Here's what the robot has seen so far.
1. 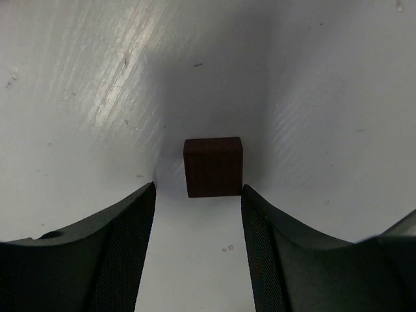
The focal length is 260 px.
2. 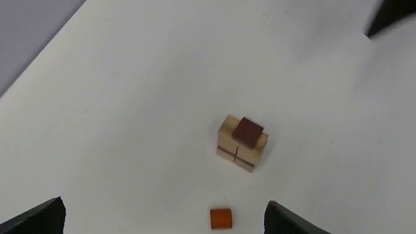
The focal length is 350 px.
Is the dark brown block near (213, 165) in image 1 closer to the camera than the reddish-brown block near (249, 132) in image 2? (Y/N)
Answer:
Y.
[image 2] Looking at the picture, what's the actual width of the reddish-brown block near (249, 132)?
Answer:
0.031m.
